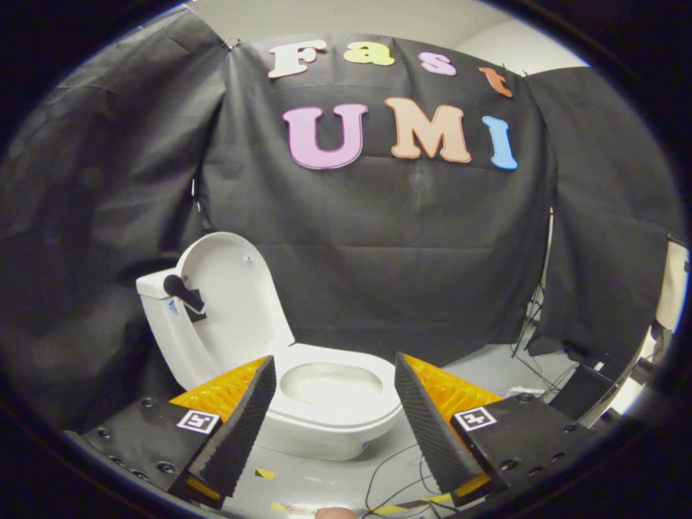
camera range to the surface at (266,163) (meters): 0.785
the surface at (297,205) camera depth (meters): 0.817
measured depth of the toilet lid at (235,302) (meters): 0.583
the tank at (161,317) camera depth (meters): 0.392
true distance the toilet lid at (235,302) to the tank at (161,317) (meters): 0.216
which farther the bowl at (331,399) or the surface at (376,322): surface at (376,322)
